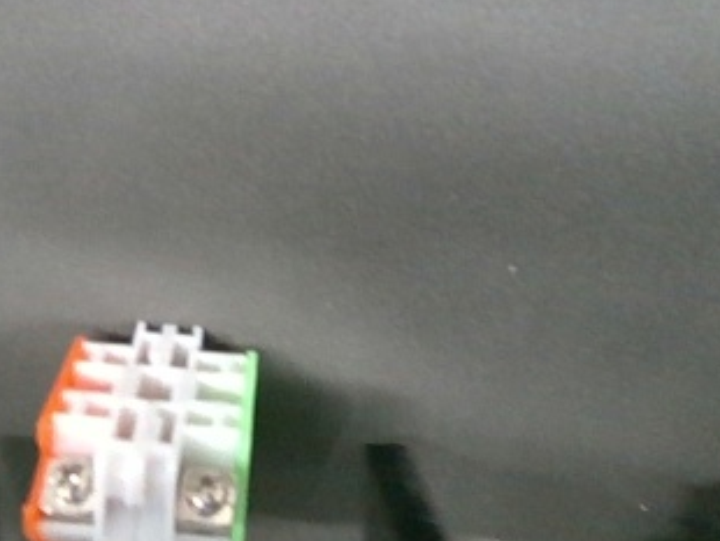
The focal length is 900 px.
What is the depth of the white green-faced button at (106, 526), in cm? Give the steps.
True size ≈ 2.9 cm
Edge pixels: (25, 521), (245, 537)
Apparent size = √((245 − 25)² + (537 − 521)²) = 221 px
Distance = focal length × true size / apparent size = 900 × 2.9 / 221 = 11.8 cm
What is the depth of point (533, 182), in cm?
13.7
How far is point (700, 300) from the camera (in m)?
0.142
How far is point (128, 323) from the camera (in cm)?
15.0
